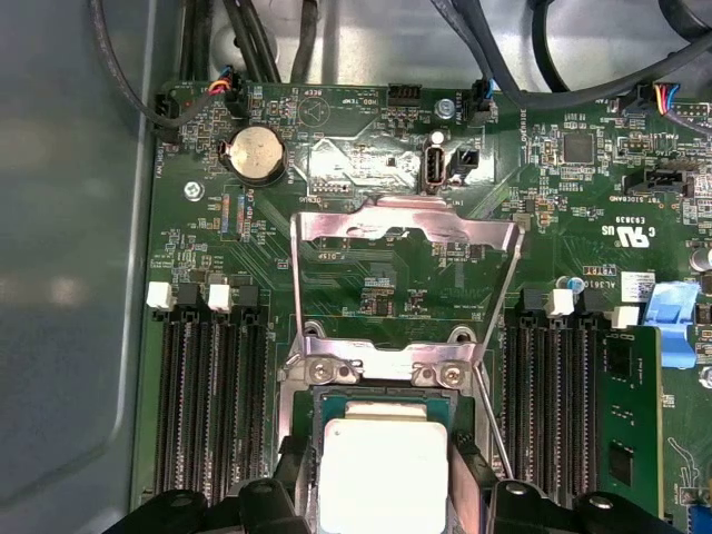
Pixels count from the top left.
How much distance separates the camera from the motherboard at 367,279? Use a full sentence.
Measured from the camera, the motherboard at 367,279 is 16.4 cm away.
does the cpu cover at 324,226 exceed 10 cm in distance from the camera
yes
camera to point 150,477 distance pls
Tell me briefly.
Point 150,477 lies at roughly 15.5 cm from the camera.
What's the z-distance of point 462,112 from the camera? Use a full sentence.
The estimated depth of point 462,112 from the camera is 17.0 cm.
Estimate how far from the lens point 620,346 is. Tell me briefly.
The depth of point 620,346 is 14.6 cm.
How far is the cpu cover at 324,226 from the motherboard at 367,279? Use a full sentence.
The segment joining the cpu cover at 324,226 and the motherboard at 367,279 has a length of 2.5 cm.
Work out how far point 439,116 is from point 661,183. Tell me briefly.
The distance of point 439,116 from point 661,183 is about 8.5 cm.
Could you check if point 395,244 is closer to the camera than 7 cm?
no
